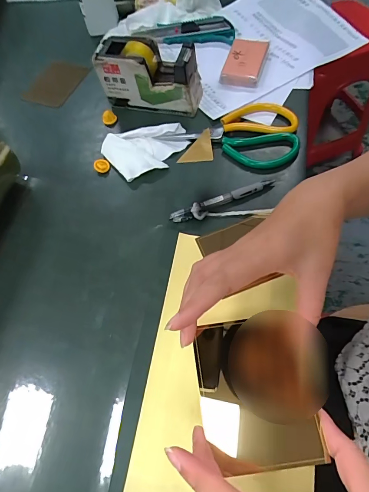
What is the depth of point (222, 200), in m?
0.37
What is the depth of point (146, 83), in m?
0.41
